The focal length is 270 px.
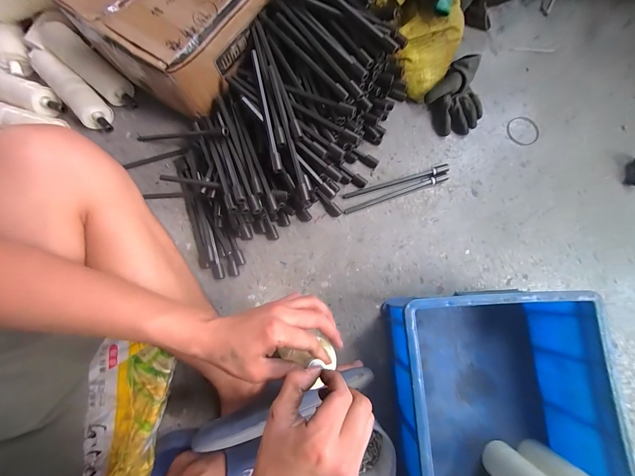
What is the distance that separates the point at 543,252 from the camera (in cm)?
56.5

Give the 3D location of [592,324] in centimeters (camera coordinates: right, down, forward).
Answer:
(41.5, 13.1, 40.5)

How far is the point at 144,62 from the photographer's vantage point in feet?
1.409

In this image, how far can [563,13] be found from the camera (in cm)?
69.0

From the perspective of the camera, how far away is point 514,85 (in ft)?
2.099

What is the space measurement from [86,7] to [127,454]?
70.7 cm

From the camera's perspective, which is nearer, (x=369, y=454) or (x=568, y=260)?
(x=369, y=454)

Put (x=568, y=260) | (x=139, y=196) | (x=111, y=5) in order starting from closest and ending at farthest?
(x=139, y=196), (x=111, y=5), (x=568, y=260)

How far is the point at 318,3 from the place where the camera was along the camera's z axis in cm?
47.7

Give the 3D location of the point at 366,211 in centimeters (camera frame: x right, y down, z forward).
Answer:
(10.4, -5.7, 57.5)

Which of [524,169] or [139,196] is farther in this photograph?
[524,169]

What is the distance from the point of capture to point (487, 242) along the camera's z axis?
1.851 ft

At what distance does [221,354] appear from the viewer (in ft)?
0.921

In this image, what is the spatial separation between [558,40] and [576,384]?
2.602 feet

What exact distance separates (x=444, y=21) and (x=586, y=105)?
0.409m

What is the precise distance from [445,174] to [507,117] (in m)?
0.226

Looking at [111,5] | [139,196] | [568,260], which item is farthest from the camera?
[568,260]

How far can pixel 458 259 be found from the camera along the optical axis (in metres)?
0.560

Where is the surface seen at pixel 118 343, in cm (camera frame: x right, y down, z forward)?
(-30.3, 16.1, 41.0)

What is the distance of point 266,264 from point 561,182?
0.669 m

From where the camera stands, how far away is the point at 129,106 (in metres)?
0.592

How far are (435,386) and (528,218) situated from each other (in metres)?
0.401

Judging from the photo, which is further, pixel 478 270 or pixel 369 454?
pixel 478 270
